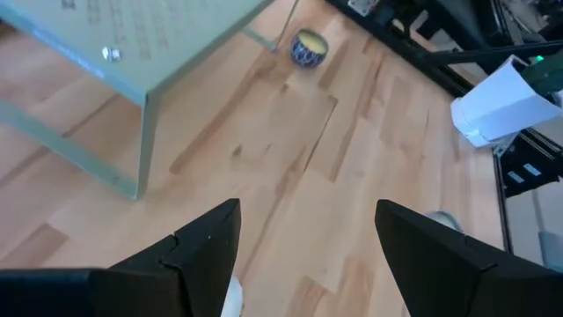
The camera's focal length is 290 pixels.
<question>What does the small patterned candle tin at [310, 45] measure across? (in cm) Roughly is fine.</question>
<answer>approximately 6 centimeters</answer>
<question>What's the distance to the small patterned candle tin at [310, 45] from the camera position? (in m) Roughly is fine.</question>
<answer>approximately 0.45 meters</answer>
